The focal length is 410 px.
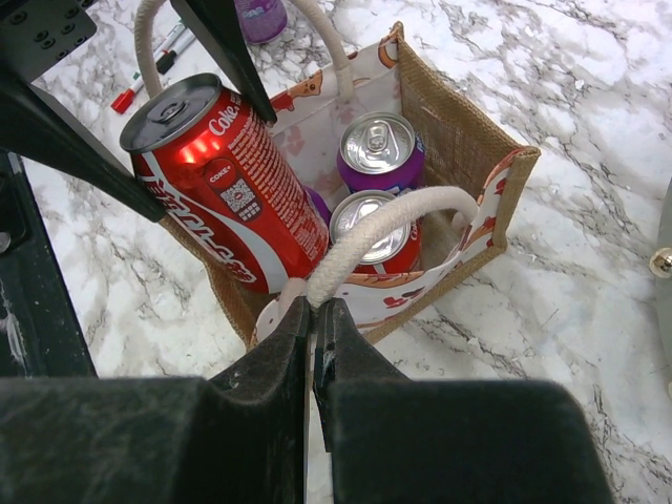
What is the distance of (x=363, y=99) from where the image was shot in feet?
1.03

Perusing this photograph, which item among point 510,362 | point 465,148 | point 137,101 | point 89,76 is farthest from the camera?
point 89,76

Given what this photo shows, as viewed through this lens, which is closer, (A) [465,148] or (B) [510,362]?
(A) [465,148]

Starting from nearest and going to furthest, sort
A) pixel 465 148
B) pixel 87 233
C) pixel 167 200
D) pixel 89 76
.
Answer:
pixel 167 200 < pixel 465 148 < pixel 87 233 < pixel 89 76

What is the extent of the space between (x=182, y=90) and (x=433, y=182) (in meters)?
0.25

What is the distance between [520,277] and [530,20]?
298 mm

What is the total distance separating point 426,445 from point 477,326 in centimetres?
33.7

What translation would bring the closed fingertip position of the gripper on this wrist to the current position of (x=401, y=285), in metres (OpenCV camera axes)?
(0.042, -0.001, 0.078)

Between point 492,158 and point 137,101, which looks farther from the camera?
point 137,101

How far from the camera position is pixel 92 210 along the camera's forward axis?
18.83 inches

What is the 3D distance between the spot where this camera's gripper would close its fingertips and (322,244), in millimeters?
98

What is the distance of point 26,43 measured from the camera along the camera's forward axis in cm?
15.4

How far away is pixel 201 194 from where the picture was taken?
0.18 metres

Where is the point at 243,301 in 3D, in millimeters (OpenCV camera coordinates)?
(-58, 29, 251)

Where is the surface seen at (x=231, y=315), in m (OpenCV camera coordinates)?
(-0.060, 0.035, 0.233)

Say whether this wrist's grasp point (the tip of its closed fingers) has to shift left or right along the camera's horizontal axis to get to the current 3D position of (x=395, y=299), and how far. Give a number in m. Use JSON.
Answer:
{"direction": "right", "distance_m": 0.040}

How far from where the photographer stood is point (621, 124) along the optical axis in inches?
15.16

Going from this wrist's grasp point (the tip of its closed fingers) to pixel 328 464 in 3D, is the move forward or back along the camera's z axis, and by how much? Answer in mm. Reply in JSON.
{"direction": "back", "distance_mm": 89}

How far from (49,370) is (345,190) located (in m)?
0.35

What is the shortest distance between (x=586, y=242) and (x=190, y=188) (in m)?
0.33

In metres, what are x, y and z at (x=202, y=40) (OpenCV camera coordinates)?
(-0.061, -0.096, 0.185)

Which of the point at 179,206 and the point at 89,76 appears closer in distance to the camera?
the point at 179,206

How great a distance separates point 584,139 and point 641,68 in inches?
3.88

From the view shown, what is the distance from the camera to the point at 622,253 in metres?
0.34

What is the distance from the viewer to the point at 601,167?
374 millimetres

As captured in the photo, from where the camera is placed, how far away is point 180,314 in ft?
1.34

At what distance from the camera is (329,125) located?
32.2 centimetres
